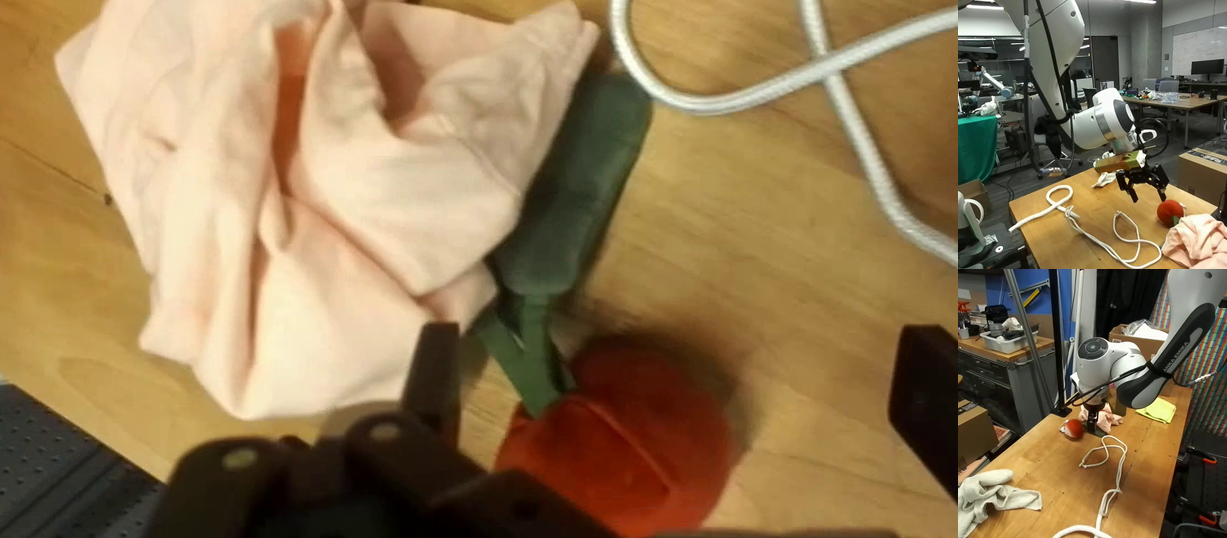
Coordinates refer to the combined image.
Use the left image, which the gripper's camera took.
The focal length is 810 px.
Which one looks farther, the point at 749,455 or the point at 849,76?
the point at 749,455

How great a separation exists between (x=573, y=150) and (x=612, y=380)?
0.254ft

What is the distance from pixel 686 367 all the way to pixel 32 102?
33.2 centimetres

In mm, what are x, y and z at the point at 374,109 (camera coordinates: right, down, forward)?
(-30, -47, 239)

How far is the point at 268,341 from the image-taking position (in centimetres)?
25.1

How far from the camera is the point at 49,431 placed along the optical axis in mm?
1195

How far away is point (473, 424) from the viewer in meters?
0.35

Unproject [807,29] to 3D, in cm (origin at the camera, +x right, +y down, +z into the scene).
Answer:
(9.9, -7.3, 23.7)

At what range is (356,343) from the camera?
24.3cm

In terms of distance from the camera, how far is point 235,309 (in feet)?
0.81

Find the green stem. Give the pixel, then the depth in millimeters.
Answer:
(568,192), 273 millimeters

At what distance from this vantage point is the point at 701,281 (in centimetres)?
28.1

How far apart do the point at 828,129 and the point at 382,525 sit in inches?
7.76

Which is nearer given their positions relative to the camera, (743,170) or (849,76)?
(849,76)

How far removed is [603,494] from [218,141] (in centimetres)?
15.2

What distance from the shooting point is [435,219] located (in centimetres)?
24.4

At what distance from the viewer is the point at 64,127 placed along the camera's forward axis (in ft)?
1.31
